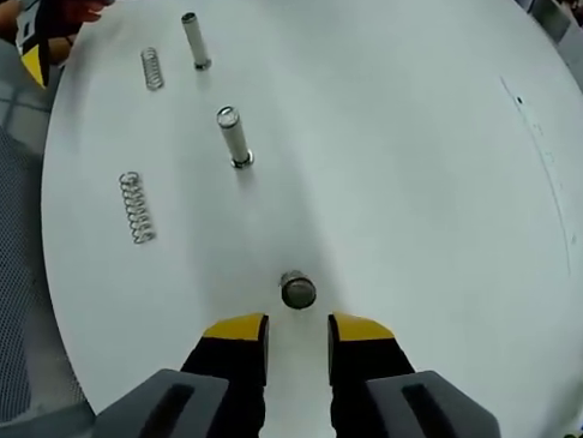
The distance from the camera to the spot at pixel <474, 340> is 15.4 centimeters.
Looking through the camera, the spot at pixel <431, 280> is about 16.2 centimeters away.
Seen from the camera, the spot at pixel <205, 149> lies at a depth of 17.1 centimeters.
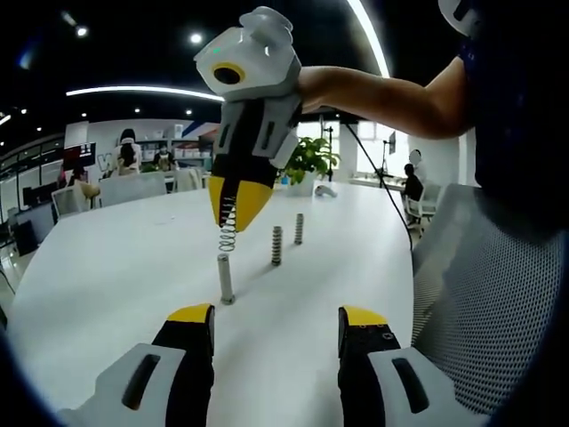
The distance from the camera to the spot at pixel <388, 117> is 20.9 centimeters.
Looking through the camera, the spot at pixel <273, 64> is about 10.3 centimeters away.
Seen from the camera, the spot at pixel <352, 67> lies at a depth of 231.9 centimeters.
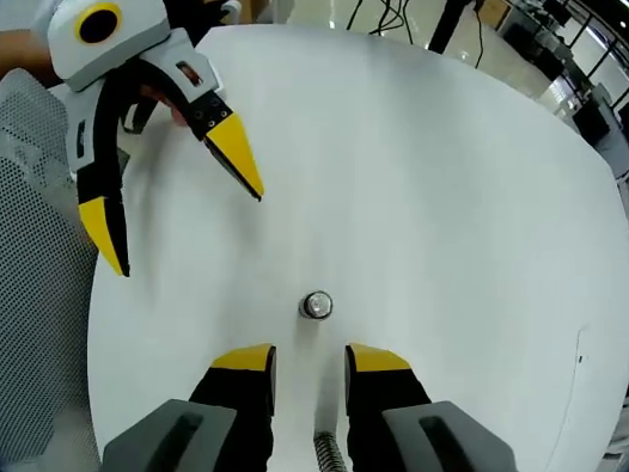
The distance from the camera to the spot at pixel <356, 24> is 137.6 centimeters.
Looking through the camera, the spot at pixel <433, 164> is about 22.3 centimeters away.
Seen from the camera, the spot at pixel <305, 290> lies at a depth of 17.4 centimeters.
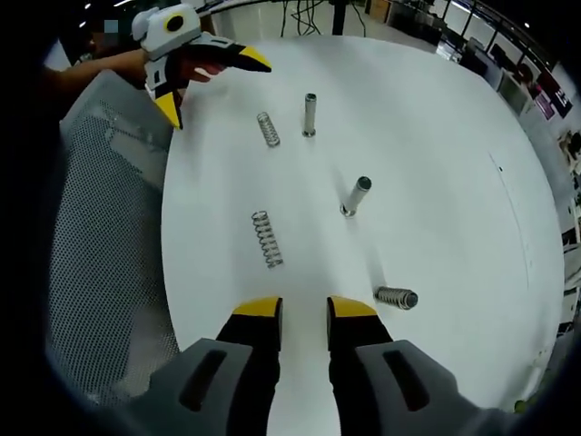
The distance from the camera to the spot at pixel <294, 283> is 16.4 centimeters.
Looking through the camera, the spot at pixel <176, 110> is about 13.8 centimeters away.
Seen from the camera, the spot at pixel <355, 156> lies at a depth of 20.7 centimeters.
